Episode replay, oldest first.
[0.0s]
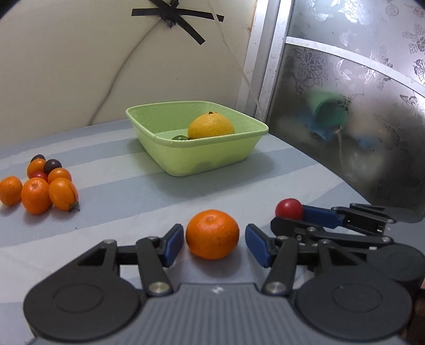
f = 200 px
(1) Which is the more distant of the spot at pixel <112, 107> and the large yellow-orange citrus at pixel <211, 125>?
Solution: spot at pixel <112, 107>
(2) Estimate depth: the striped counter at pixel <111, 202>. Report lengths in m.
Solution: 0.179
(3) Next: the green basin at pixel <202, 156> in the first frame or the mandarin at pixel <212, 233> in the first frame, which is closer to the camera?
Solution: mandarin
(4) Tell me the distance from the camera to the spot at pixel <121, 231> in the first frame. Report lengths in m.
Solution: 0.153
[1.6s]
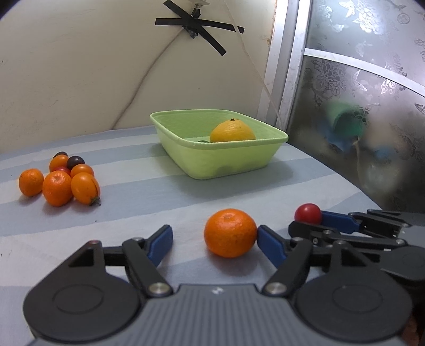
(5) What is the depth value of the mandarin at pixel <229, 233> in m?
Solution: 0.137
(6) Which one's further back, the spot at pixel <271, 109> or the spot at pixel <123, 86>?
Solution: spot at pixel <271, 109>
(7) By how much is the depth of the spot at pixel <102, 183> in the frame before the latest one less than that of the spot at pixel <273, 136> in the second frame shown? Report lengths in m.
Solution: 0.099
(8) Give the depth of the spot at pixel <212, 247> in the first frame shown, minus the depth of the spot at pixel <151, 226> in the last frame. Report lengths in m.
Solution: -0.035
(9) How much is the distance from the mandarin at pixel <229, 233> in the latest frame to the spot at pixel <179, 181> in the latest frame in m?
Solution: 0.115
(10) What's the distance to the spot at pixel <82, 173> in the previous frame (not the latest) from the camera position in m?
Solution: 0.208
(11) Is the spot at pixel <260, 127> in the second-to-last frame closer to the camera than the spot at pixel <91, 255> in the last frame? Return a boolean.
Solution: false
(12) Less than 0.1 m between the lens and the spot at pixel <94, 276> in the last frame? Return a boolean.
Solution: true
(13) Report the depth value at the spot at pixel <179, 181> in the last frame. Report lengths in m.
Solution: 0.232
